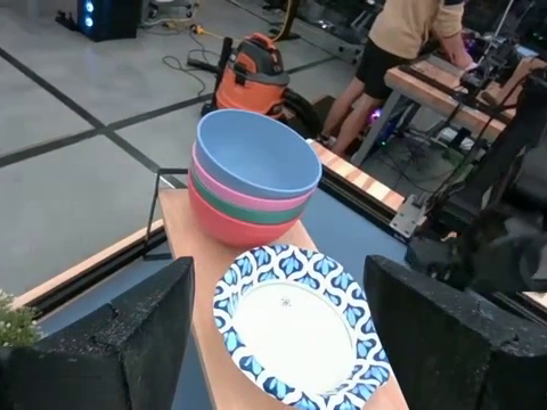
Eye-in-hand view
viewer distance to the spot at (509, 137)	26.1 inches
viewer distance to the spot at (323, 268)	15.8 inches
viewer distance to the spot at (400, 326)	3.4 inches
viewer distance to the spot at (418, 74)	76.7 inches
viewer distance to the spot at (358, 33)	172.0 inches
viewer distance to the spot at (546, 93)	23.0 inches
